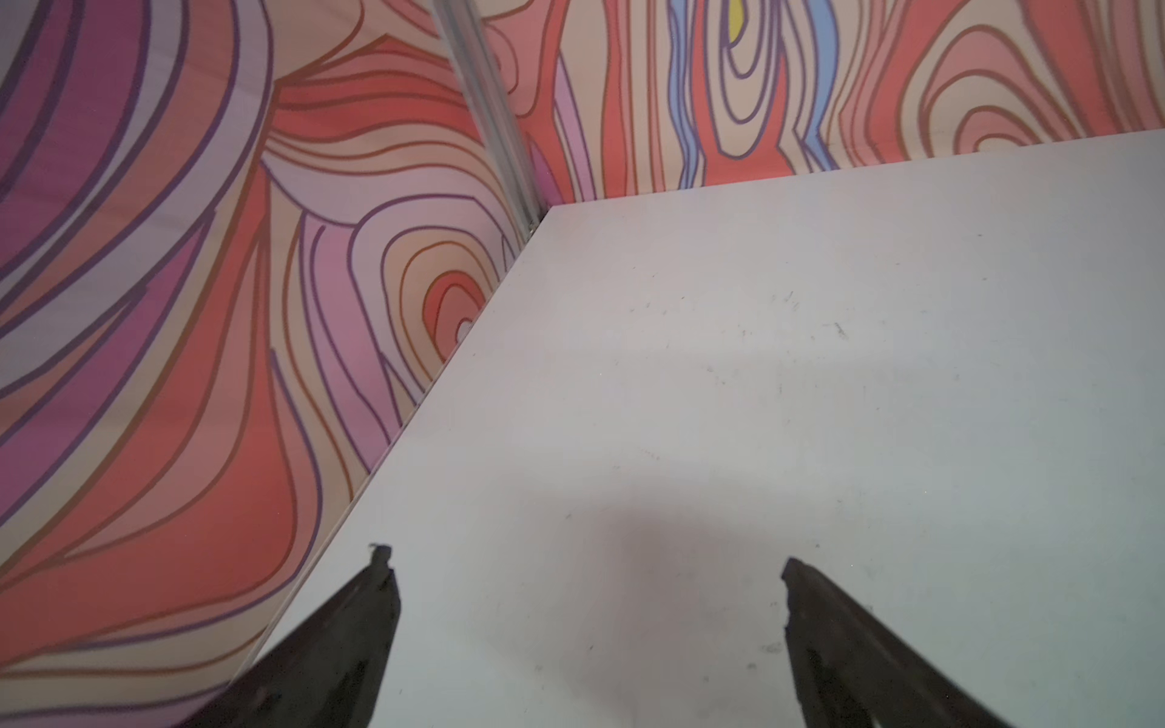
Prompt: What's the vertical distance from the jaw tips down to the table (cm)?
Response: 11.4 centimeters

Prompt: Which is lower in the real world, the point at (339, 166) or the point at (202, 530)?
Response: the point at (202, 530)

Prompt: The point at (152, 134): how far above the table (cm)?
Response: 21.0 centimeters

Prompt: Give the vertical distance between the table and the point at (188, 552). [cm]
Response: 5.0 centimeters

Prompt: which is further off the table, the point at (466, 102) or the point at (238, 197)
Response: the point at (238, 197)

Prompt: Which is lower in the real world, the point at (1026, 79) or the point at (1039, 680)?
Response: the point at (1039, 680)

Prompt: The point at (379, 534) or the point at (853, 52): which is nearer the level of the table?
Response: the point at (379, 534)

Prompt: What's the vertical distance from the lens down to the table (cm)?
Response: 21.2 centimeters

